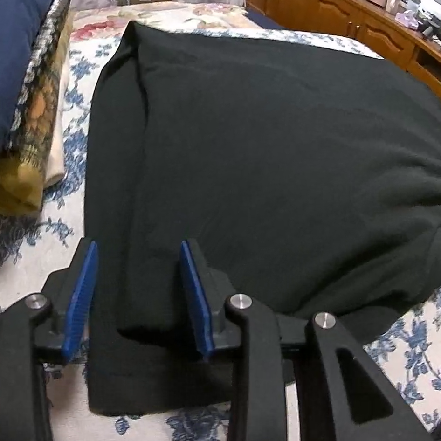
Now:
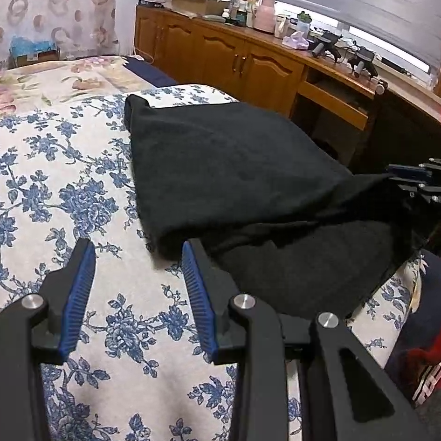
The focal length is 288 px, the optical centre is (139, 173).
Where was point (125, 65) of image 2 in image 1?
[244, 14]
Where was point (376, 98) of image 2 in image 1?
out of view
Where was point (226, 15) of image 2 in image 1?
out of view
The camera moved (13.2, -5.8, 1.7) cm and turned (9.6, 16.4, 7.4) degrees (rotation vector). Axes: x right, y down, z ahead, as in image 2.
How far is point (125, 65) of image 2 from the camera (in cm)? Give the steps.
In image 1: (244, 14)
Lens distortion: too large to triangulate
Depth ≈ 141.4 cm
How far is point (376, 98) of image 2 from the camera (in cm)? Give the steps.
In image 1: out of view, so can't triangulate
Depth ≈ 59.2 cm
